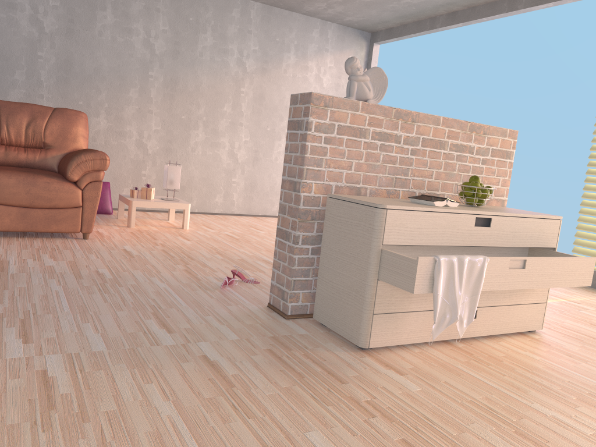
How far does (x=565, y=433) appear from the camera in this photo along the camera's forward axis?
63.5 inches

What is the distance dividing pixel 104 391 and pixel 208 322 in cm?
74

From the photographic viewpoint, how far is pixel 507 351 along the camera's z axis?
7.65ft

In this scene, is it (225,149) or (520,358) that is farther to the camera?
(225,149)

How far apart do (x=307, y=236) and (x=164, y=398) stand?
1087 mm

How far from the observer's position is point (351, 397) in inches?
66.8

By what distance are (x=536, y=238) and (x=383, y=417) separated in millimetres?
1413

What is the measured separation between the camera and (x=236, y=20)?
5815 millimetres

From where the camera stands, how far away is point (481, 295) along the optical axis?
94.5 inches

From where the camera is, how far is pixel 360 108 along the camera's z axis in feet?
8.04

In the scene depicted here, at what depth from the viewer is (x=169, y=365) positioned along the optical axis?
1788 millimetres

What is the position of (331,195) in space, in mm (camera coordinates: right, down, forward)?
(152, -125, 2338)

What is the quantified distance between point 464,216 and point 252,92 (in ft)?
14.0

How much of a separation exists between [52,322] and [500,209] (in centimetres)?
216

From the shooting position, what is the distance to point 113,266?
10.1 feet

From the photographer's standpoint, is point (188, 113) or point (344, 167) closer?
point (344, 167)

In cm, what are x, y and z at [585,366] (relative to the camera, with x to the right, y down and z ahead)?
(125, 62, 225)

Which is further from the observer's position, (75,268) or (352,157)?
(75,268)

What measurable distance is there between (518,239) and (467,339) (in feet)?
1.75

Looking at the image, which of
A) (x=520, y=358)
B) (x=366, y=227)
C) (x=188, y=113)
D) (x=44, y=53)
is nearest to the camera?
(x=366, y=227)

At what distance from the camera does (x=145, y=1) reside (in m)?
5.32

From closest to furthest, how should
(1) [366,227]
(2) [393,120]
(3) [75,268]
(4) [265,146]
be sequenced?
(1) [366,227] → (2) [393,120] → (3) [75,268] → (4) [265,146]

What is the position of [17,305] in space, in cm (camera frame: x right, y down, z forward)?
(-121, 35, 222)
